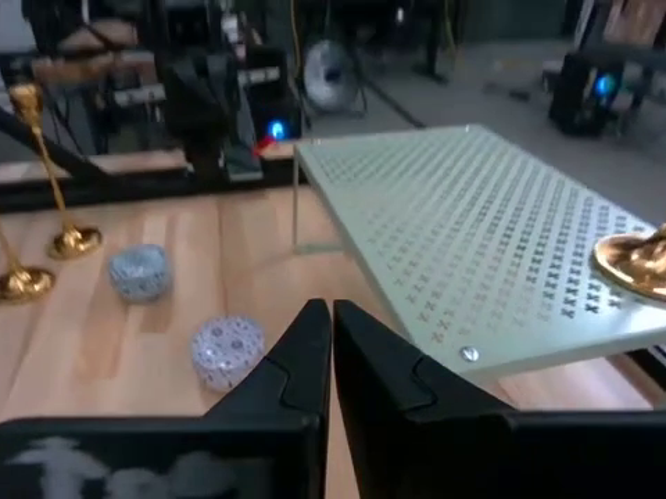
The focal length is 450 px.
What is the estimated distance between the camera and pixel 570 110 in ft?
10.81

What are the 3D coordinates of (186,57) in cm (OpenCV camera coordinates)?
(-14.8, -19.4, 44.5)

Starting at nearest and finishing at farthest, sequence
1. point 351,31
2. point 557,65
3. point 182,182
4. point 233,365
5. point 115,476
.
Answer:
point 115,476, point 233,365, point 182,182, point 557,65, point 351,31

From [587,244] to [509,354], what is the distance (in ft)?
0.44

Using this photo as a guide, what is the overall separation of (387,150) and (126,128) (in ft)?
0.87

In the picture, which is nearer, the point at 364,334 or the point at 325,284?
the point at 364,334

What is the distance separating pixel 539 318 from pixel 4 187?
717mm

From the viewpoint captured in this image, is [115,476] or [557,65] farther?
[557,65]

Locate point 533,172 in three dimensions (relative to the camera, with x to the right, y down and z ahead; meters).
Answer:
(0.180, -0.069, 0.421)

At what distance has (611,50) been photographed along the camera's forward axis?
3254 mm

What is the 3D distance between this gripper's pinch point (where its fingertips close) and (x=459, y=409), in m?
0.05

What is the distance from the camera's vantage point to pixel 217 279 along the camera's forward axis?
498 mm

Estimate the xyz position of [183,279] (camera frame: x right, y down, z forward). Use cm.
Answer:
(-16.7, 3.3, 49.6)

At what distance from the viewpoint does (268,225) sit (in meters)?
0.60

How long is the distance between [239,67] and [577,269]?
361 mm

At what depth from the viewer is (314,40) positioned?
10.952ft

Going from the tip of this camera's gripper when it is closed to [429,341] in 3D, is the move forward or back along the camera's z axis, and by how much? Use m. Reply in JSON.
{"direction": "forward", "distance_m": 0.131}

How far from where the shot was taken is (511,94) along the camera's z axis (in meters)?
4.05

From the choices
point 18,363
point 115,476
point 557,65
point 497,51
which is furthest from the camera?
point 497,51

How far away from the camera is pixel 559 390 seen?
15.39 inches

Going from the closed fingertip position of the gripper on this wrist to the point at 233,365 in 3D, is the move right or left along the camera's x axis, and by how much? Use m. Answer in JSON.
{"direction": "left", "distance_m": 0.079}

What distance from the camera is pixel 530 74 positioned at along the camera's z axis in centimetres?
434.1

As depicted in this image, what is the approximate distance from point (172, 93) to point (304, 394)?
1.458 feet

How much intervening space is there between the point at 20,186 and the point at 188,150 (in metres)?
0.26

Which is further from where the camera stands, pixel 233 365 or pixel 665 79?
pixel 665 79

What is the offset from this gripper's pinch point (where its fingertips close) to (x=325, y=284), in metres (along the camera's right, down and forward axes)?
(-0.011, 0.020, 0.386)

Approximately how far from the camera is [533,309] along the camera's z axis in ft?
0.87
